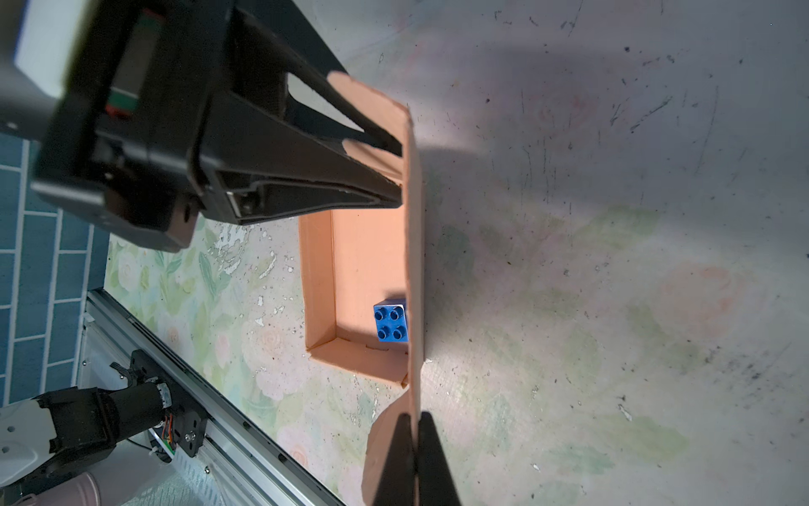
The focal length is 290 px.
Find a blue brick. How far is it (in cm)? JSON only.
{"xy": [391, 321], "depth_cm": 26.3}
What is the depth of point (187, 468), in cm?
43.5
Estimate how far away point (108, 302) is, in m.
0.54
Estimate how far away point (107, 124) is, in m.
0.07
